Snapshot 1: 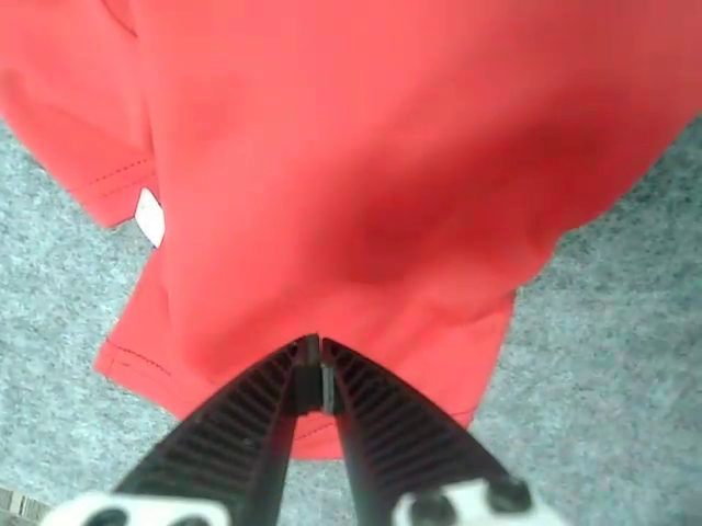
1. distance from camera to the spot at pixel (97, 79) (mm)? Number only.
154
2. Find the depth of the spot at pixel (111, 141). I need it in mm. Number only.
170
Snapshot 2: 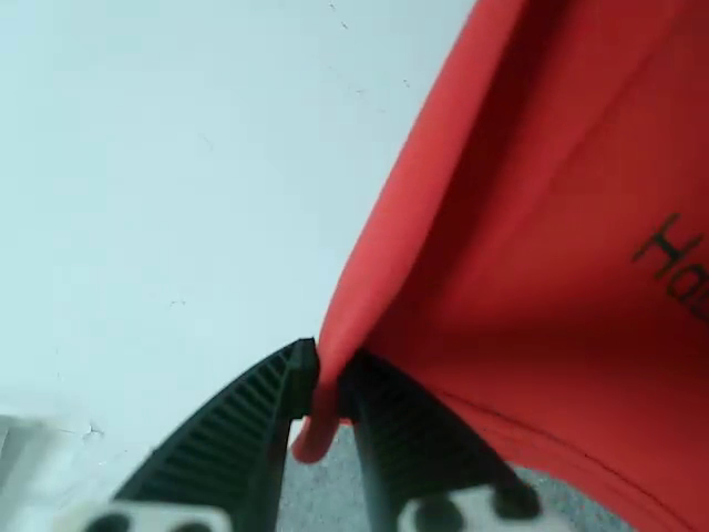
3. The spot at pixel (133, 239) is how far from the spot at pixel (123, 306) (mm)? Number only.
60
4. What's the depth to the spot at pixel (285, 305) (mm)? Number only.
411
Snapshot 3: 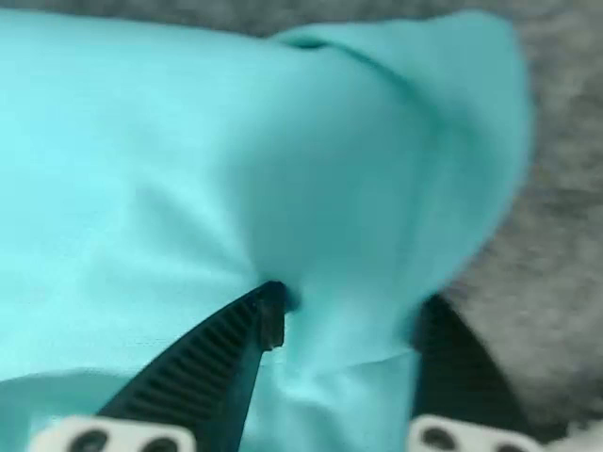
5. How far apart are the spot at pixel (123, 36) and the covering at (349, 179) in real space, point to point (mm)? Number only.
52
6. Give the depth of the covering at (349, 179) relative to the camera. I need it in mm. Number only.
93
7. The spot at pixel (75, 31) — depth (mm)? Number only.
81
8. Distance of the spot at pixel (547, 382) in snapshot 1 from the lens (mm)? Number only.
203
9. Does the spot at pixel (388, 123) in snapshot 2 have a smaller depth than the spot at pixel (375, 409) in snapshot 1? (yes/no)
No
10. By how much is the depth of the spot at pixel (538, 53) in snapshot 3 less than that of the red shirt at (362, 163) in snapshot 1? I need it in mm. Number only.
37
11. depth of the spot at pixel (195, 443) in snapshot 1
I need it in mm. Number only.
90
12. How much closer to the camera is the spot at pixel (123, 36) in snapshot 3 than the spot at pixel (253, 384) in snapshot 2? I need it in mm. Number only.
30
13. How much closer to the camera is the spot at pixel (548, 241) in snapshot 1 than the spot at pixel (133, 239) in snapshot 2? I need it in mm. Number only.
197
